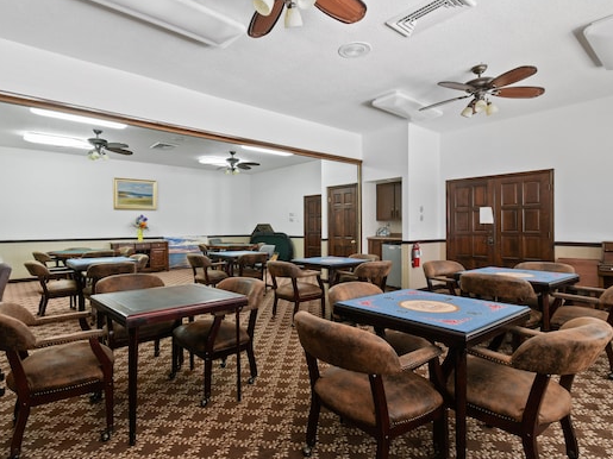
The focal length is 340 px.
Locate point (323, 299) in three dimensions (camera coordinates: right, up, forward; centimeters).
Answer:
(20, -92, 454)

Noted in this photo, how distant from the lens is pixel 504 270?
13.1 ft

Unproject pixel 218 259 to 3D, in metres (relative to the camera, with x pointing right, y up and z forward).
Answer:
(-1.64, -0.56, 6.21)

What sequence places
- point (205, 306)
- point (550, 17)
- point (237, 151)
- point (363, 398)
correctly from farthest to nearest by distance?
1. point (237, 151)
2. point (550, 17)
3. point (205, 306)
4. point (363, 398)

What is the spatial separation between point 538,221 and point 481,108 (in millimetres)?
2753

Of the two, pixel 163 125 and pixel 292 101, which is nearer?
pixel 163 125

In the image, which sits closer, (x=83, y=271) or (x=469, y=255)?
(x=83, y=271)

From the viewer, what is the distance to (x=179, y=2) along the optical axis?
265cm

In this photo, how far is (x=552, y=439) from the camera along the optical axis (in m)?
2.10

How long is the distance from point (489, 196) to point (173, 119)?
5426 mm

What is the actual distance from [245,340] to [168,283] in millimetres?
5180

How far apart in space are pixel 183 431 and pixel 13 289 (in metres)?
6.66

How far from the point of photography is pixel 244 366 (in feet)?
9.90

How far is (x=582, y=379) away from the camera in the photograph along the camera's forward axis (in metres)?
2.92

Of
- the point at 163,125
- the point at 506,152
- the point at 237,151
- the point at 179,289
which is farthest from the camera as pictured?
the point at 237,151

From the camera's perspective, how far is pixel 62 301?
5.38 m

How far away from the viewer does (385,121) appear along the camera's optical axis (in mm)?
6130

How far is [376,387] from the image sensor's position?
1.46 m

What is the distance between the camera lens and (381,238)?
705 centimetres

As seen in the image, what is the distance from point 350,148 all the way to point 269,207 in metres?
4.44

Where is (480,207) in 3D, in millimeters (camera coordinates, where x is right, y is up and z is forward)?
(3109, 388, 6475)

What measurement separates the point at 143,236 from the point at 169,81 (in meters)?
6.04
